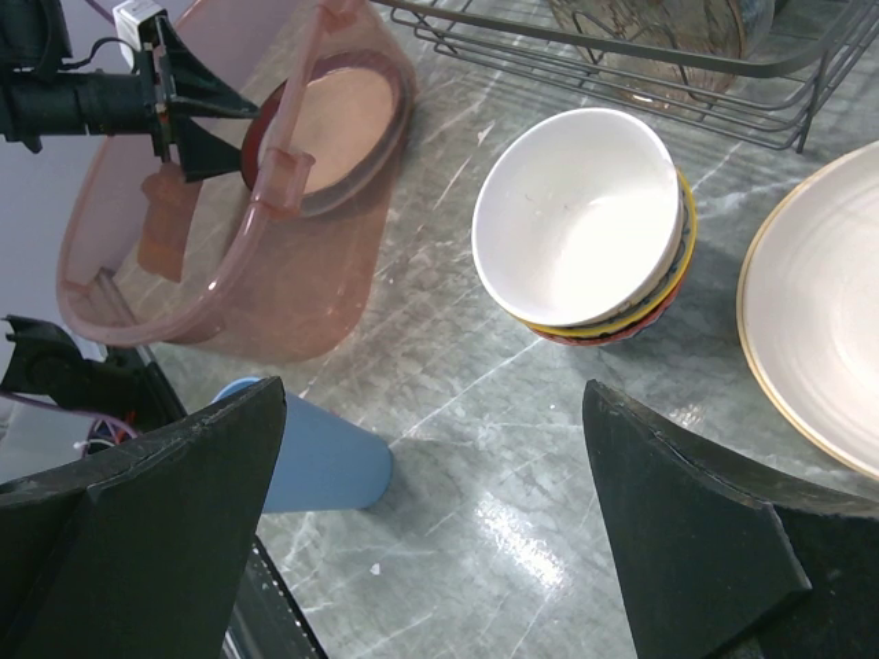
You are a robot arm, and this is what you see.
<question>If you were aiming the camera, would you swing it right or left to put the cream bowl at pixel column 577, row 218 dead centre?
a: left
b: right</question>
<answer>b</answer>
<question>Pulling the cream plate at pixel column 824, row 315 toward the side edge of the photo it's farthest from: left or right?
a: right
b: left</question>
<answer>b</answer>
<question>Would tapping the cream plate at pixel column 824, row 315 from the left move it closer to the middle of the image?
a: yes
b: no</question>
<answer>b</answer>
